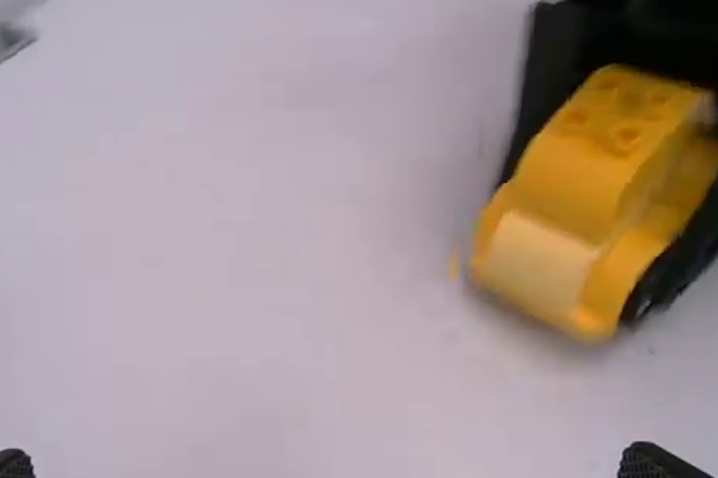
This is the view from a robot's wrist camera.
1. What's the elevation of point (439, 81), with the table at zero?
0.0 cm
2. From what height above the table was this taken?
19.0 cm
